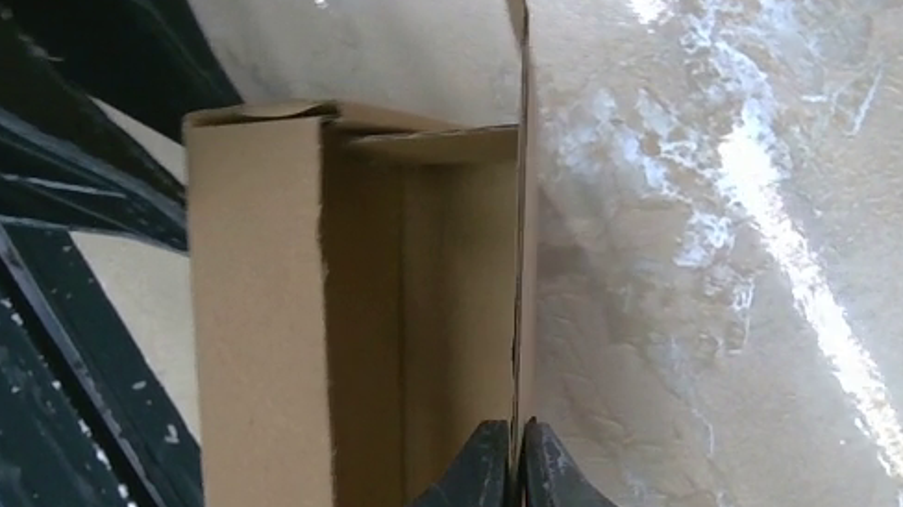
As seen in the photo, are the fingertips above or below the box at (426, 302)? In the photo, the fingertips are below the box at (426, 302).
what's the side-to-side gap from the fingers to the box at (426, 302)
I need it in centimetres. 2.8 cm left.
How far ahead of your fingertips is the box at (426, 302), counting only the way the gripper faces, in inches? 2.9 in ahead.
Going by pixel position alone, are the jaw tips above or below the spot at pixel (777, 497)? In the photo, the jaw tips are above the spot at pixel (777, 497).
